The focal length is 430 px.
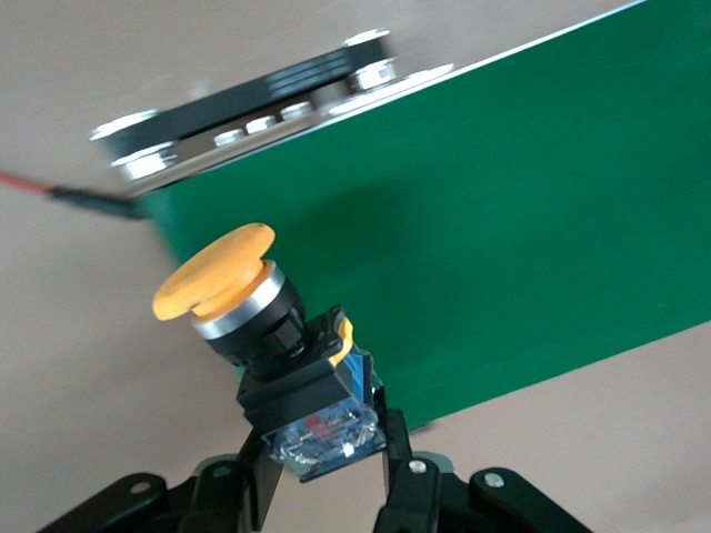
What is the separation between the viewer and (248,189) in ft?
0.557

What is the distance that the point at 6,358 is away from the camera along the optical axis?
256 mm

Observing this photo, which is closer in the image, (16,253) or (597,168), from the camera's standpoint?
(597,168)

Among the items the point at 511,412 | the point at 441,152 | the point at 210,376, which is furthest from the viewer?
the point at 511,412

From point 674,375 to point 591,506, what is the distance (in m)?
0.127

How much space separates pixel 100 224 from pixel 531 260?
0.224 m

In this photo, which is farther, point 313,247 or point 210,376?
point 210,376

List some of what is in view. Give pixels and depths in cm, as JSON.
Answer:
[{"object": "yellow-capped button", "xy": [213, 270], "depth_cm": 11.0}]

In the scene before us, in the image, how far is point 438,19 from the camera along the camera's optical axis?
0.216 meters

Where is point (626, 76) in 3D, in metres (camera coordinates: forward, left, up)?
(0.166, -0.104, 0.076)

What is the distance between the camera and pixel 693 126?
0.571 ft

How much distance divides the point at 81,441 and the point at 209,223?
0.684ft

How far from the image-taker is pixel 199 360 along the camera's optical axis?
26.9cm

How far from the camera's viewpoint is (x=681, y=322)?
0.657ft

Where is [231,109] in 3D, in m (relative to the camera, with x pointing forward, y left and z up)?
(0.169, 0.050, 0.064)

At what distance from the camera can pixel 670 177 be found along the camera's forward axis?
0.180 m

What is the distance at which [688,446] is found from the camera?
330mm
